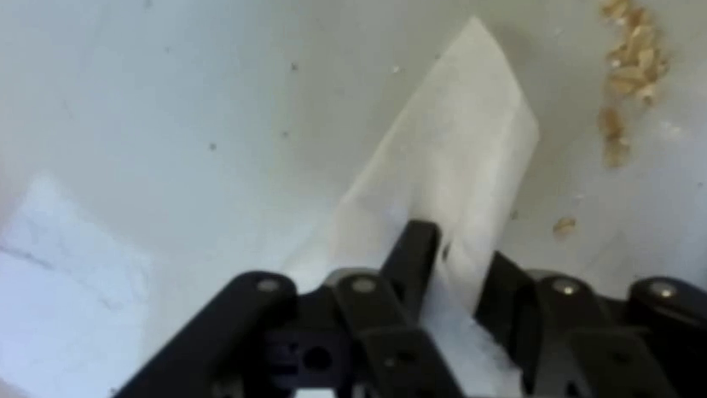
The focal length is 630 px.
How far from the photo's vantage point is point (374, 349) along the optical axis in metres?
0.100

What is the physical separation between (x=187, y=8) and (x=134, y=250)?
6.1 centimetres

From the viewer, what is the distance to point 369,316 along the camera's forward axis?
11.3 centimetres

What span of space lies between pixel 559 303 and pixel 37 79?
0.116m

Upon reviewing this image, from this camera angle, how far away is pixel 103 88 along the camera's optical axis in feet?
0.437

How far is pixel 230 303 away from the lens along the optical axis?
0.115 m

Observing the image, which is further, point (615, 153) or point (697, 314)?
point (615, 153)

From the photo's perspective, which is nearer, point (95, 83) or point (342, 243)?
point (95, 83)

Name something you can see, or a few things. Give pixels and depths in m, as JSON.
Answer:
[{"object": "white sheet", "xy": [449, 146], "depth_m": 0.154}]

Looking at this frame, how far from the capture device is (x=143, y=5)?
127 millimetres

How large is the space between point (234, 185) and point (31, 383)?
82 millimetres

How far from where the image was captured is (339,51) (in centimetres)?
14.1

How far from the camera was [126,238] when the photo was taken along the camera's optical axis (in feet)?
0.496

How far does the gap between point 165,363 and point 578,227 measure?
0.418ft

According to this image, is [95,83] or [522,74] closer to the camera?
[95,83]

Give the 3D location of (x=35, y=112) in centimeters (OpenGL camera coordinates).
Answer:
(-6.9, 1.9, -13.2)

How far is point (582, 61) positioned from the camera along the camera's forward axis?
6.18 inches

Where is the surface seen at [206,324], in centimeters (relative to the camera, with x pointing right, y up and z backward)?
(-2.6, -2.2, -10.9)
